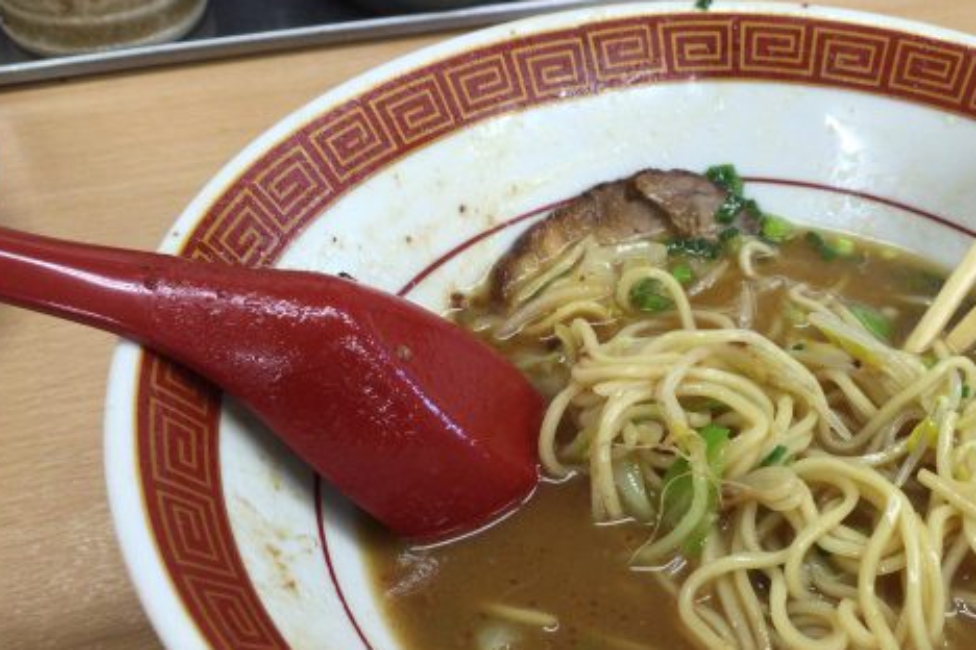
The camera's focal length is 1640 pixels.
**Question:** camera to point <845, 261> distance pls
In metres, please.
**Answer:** 0.327 metres

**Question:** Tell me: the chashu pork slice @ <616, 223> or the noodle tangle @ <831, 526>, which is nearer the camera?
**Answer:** The noodle tangle

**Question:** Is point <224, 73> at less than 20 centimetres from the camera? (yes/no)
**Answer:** No

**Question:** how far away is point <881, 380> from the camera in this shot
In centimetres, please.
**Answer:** 29.8 centimetres

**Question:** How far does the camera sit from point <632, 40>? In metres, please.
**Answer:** 0.309 metres

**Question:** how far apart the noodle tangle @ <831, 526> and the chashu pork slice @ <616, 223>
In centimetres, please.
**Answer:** 8.3 centimetres

